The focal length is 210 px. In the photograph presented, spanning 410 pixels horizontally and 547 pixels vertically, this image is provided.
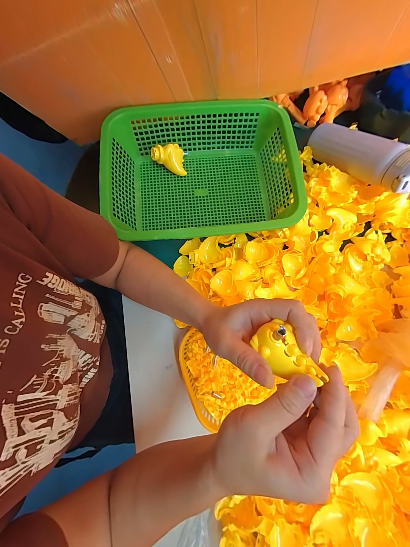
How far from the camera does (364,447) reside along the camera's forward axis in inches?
12.81

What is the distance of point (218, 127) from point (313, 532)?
685 mm

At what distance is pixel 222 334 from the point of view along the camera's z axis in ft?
0.66

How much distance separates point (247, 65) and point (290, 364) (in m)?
0.51

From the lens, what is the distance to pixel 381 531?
0.946 ft

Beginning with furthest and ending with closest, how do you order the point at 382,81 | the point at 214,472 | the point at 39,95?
1. the point at 382,81
2. the point at 39,95
3. the point at 214,472

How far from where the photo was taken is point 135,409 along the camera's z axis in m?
0.38

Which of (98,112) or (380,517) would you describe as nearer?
(380,517)

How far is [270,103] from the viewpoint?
390 millimetres

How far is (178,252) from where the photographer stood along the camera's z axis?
419mm

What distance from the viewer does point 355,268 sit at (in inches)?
15.90

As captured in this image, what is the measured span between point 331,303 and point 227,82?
487 mm

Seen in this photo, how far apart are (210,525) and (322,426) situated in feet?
1.16

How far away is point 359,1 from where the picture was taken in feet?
0.87

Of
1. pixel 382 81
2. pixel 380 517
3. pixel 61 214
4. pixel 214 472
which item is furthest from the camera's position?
pixel 382 81

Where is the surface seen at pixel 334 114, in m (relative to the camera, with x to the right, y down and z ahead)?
(0.291, -0.357, 0.465)

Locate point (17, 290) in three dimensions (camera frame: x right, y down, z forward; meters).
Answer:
(-0.179, 0.016, 0.199)

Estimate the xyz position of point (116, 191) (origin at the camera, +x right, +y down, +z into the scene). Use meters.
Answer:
(-0.160, -0.148, 0.377)

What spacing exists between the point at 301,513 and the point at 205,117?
26.80 inches

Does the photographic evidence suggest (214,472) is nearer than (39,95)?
Yes

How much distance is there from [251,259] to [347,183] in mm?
249

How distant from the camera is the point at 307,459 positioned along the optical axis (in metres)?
0.14

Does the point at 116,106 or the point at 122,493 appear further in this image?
the point at 116,106
